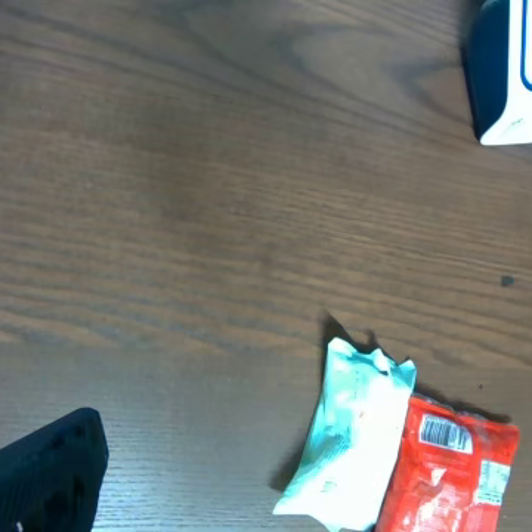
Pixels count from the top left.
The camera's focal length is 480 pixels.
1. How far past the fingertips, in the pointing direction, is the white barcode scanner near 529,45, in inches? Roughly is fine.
14 inches
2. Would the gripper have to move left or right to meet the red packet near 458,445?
Right
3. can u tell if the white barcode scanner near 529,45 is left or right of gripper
Right
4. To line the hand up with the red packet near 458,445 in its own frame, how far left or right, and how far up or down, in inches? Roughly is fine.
4 inches to the right and 8 inches down
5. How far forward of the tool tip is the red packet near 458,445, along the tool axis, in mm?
197 millimeters
